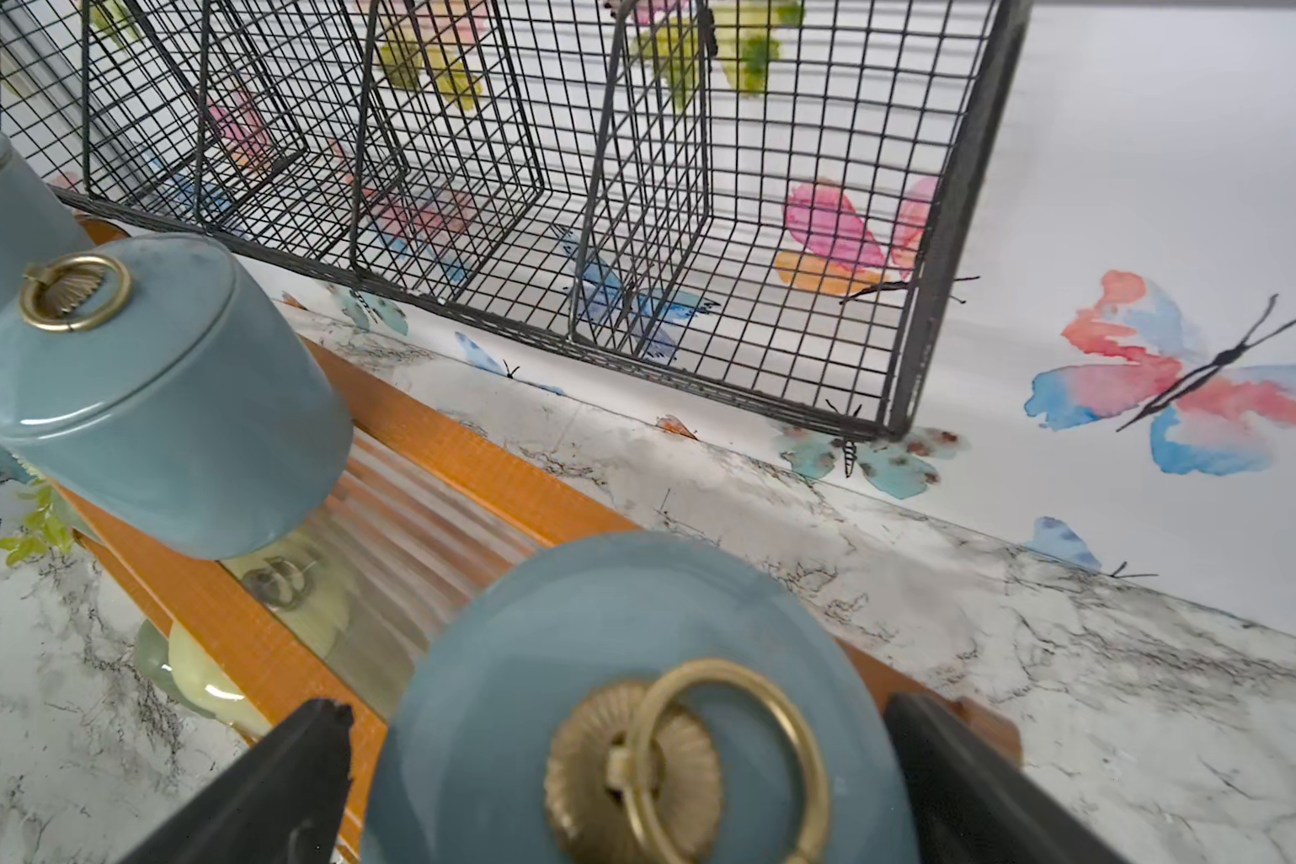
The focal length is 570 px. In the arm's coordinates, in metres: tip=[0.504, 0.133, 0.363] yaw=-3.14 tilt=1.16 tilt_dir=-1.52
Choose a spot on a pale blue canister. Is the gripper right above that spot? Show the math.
Pale blue canister: pixel (151, 385)
Going straight down, the gripper lands at: (631, 738)
Gap right in the picture ≈ -0.123 m
Gap up in the picture ≈ 0.077 m
Picture right, in the arm's axes = (cos(yaw), sin(yaw)) = (cos(-3.14), sin(-3.14)) = (-1.000, -0.002)
Picture up, in the arm's axes = (-sin(yaw), cos(yaw)) = (0.002, -1.000)
Move = gap right * picture right + gap up * picture up = -0.123 * (-1.000, -0.002) + 0.077 * (0.002, -1.000) = (0.123, -0.077) m
Goal = tip + move = (0.504, 0.133) + (0.123, -0.077) = (0.627, 0.056) m
Length of the move = sqrt(0.123^2 + (-0.077)^2) = 0.145 m
Lined up (within 0.02 m)? 0.145 >= 0.02, so no
